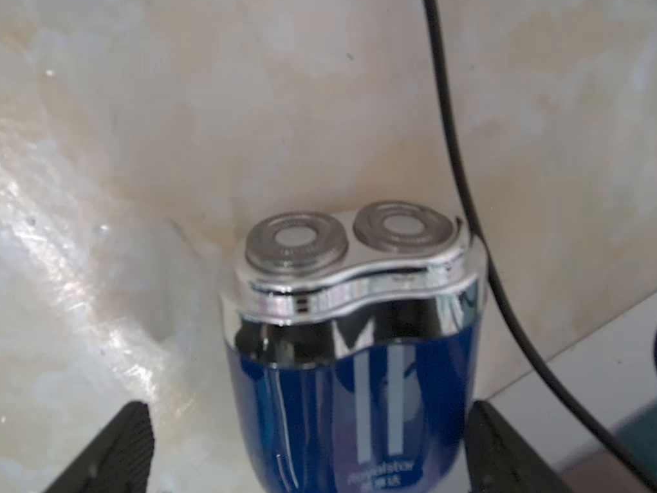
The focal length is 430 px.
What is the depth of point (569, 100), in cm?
11.0
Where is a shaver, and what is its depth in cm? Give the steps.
Location: (349, 367)
Edges: (231, 378), (475, 348)
Size in pixels = sqrt((475 - 231)^2 + (378 - 348)^2) = 246 px
Actual size ≈ 4.8 cm
Distance from the camera = focal length * actual size / size in pixels = 430 * 4.8 / 246 = 8.4 cm
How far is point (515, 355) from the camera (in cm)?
13.5
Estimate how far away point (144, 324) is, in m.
0.106
